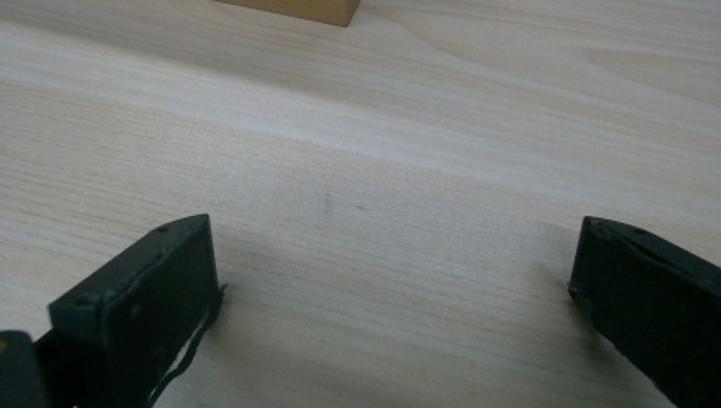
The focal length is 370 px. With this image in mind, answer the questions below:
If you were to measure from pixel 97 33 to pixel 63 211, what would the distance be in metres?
0.08

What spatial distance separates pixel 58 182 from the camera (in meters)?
0.11

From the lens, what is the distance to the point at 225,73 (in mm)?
133

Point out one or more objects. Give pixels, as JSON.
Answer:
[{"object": "box", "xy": [298, 9]}]

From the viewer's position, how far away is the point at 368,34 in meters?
0.14

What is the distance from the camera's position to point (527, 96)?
12.8 cm

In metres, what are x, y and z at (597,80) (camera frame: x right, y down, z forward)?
(0.085, -0.044, 0.131)

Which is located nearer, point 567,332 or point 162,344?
point 162,344

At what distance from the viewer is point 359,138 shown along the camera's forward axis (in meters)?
0.12

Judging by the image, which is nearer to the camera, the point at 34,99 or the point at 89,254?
the point at 89,254

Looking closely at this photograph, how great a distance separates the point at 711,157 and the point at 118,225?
0.600 ft

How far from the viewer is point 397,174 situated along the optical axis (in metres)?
0.11

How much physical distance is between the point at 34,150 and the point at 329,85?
0.320 feet

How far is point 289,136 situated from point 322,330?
6.2 centimetres

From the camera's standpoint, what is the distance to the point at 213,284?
3.21 inches

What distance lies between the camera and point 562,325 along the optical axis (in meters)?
0.09

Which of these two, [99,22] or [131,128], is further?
[99,22]

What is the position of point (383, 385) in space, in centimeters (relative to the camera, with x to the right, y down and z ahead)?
(0.6, 4.3, 8.8)
